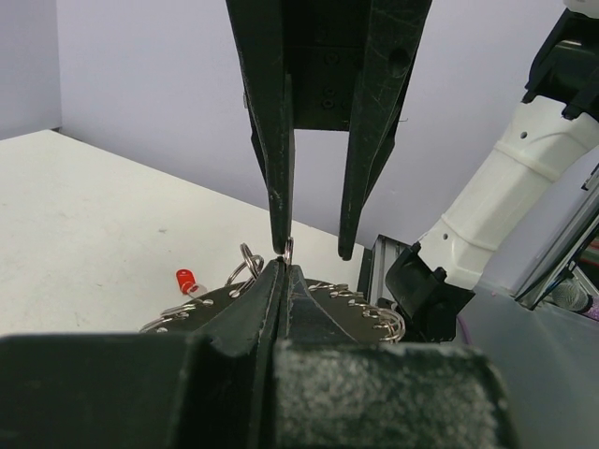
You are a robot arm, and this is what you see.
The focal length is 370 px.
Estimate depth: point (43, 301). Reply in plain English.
Looking through the camera, point (43, 301) is about 40.7 cm away.
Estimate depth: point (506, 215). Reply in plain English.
Looking through the camera, point (506, 215) is about 36.0 cm away.
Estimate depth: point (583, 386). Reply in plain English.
Looking through the camera, point (583, 386) is about 53.6 cm away.
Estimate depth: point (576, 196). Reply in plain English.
Looking through the camera, point (576, 196) is about 61.3 cm away.
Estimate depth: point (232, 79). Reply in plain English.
Looking through the camera, point (232, 79) is about 67.7 cm away.
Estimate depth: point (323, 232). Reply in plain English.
Looking through the camera, point (323, 232) is about 70.9 cm away.
